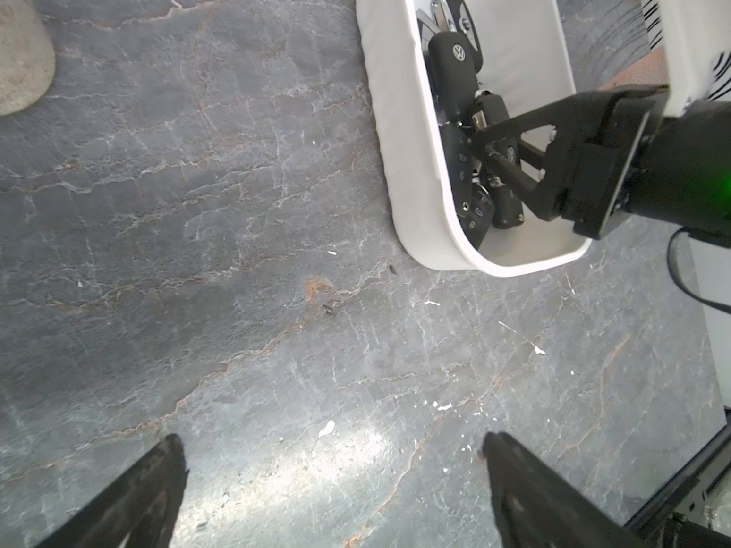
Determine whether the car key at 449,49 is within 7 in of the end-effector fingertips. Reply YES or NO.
NO.
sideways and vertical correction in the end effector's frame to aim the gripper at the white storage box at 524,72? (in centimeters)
Right 16.9 cm; up 10.6 cm.
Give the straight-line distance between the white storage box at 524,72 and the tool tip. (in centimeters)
Roughly 32.8 cm.
